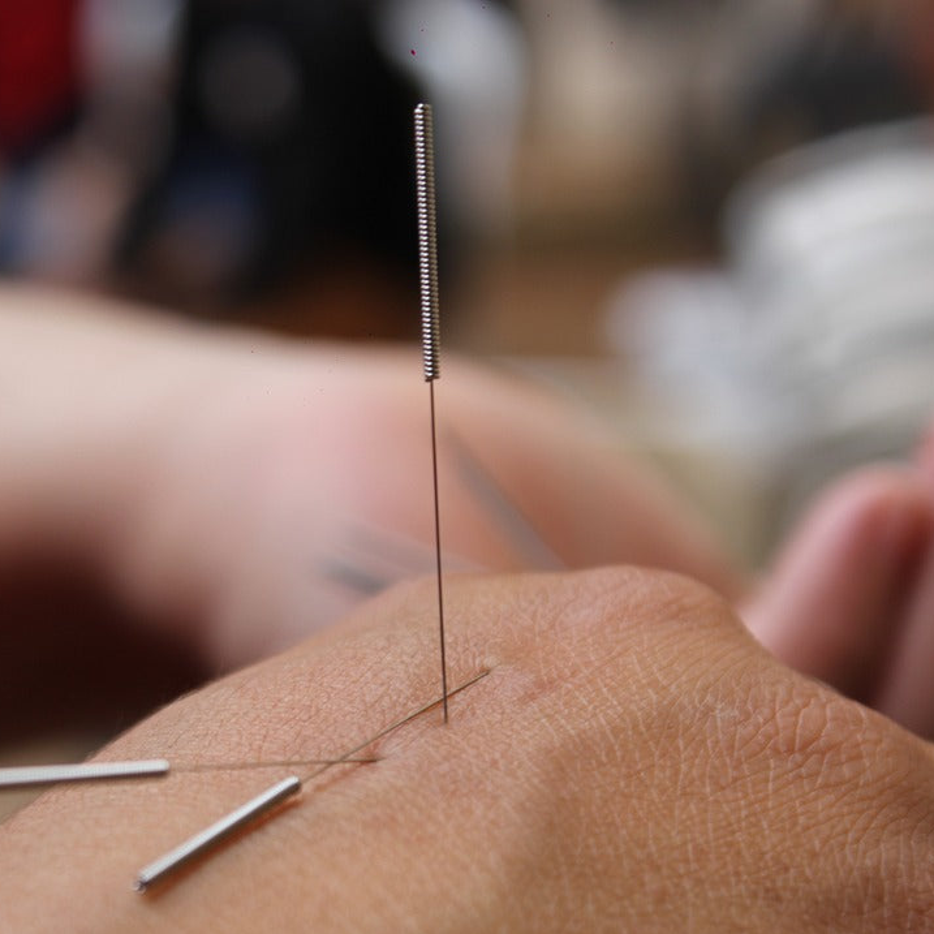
Measured along its longest side, the vertical acupuncture needle @ [430, 328] is about 4.7 centimeters.
Seen from the camera, the small metal needle lying on skin @ [117, 773] lies at a depth of 13.3 centimeters.
The estimated depth of the vertical acupuncture needle @ [430, 328] from the camera is 14.4 centimeters.
